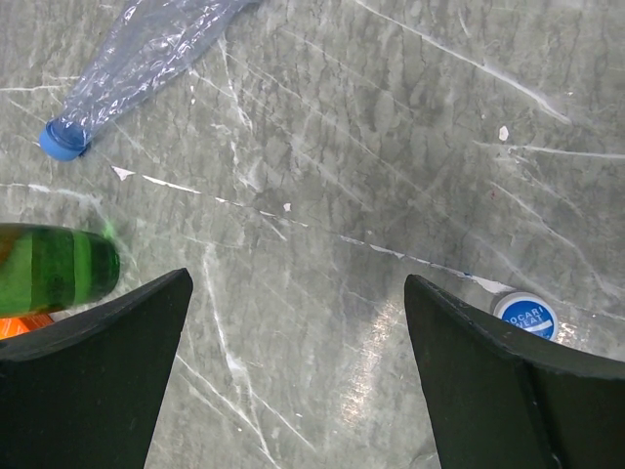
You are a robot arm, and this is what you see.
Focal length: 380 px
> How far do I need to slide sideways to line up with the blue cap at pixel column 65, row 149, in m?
About 0.207 m left.
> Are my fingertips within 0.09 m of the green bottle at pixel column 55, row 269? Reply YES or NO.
NO
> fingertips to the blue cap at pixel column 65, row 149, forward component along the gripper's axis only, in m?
Looks like 0.181 m.
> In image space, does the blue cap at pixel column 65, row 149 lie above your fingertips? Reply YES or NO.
YES.
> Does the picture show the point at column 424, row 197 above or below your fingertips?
The point at column 424, row 197 appears above the fingertips in the picture.
